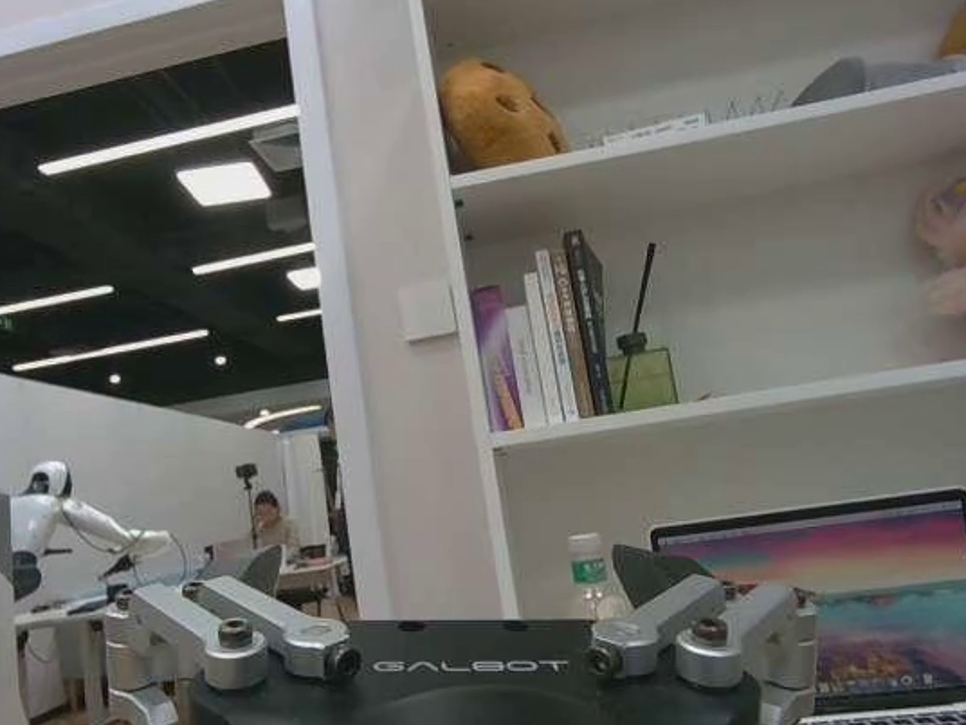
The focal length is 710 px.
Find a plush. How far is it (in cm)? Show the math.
Position in the image: (500, 123)
Edges: (446, 123), (537, 100)
Size in pixels = sqrt((537 - 446)**2 + (123 - 100)**2) = 94 px
Actual size ~ 13.6 cm
Distance = focal length * actual size / size in pixels = 710 * 13.6 / 94 = 102.7 cm
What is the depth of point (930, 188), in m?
1.046
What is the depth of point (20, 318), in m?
6.949
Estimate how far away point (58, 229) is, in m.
5.309
